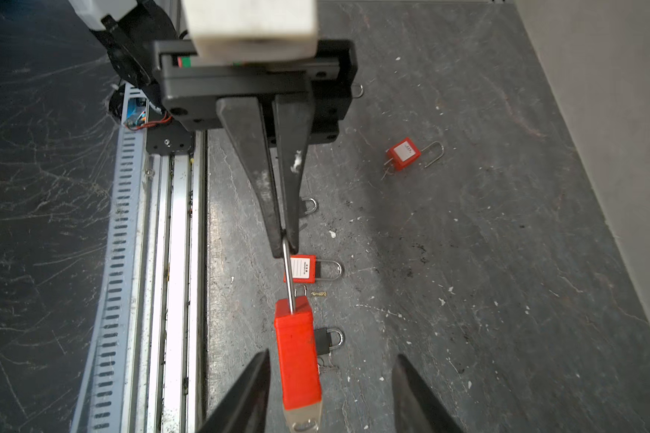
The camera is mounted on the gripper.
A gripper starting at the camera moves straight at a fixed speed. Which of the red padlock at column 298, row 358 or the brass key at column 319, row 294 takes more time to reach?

the brass key

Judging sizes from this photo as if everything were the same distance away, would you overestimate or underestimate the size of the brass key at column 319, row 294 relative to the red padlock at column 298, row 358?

underestimate

